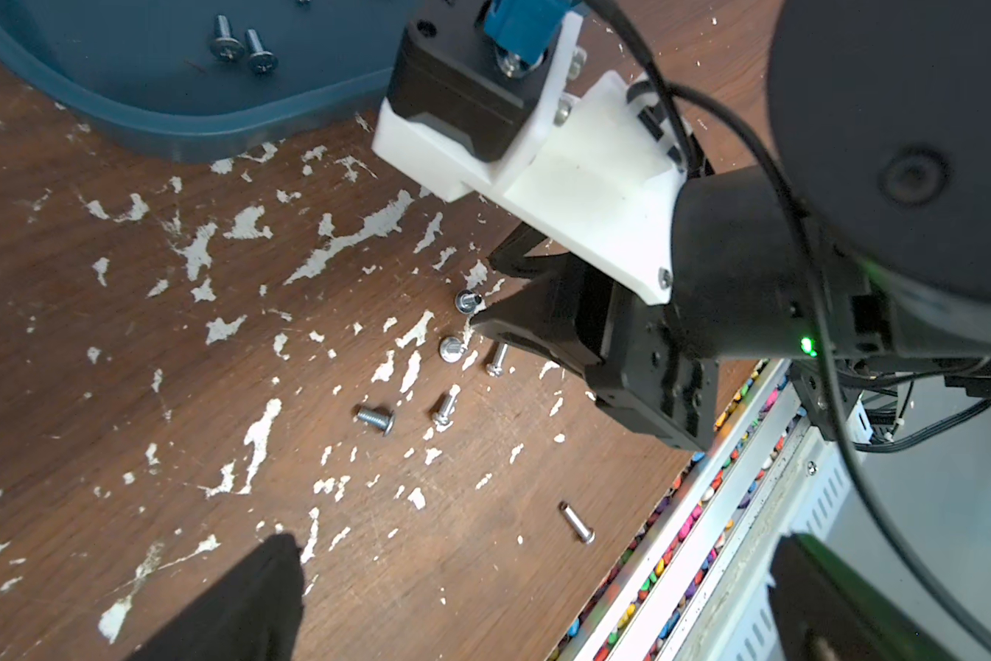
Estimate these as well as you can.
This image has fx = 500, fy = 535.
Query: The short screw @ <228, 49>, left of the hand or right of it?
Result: Going by the photo, left.
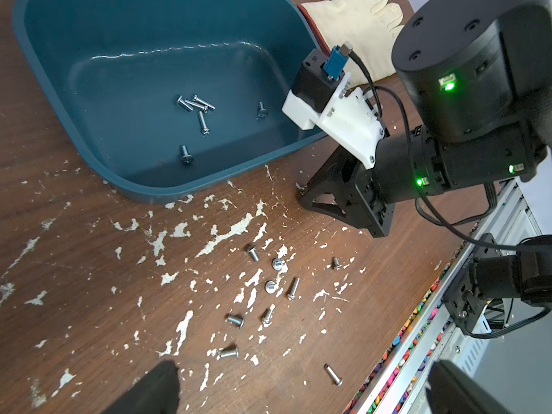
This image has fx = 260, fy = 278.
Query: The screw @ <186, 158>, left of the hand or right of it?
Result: Going by the photo, left.
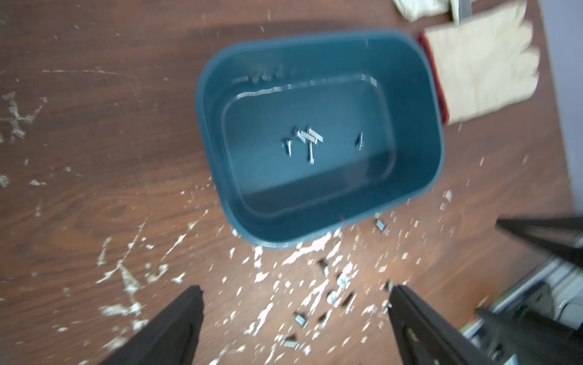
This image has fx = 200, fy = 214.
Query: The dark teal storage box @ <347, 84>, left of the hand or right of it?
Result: Going by the photo, right.
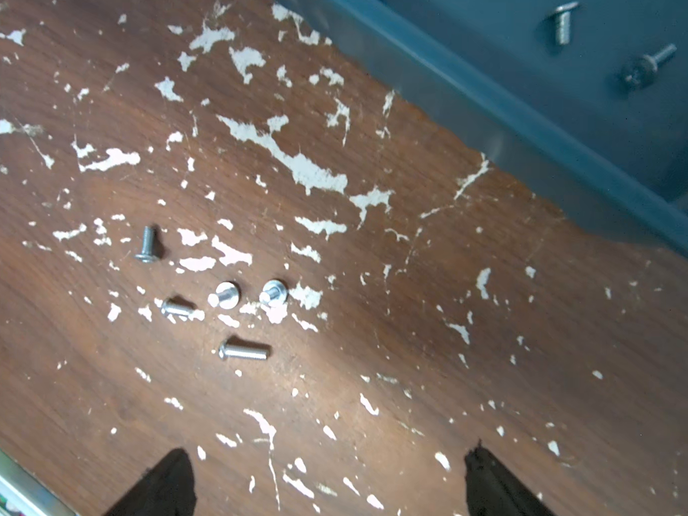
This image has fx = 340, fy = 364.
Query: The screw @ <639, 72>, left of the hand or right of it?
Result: Going by the photo, right.
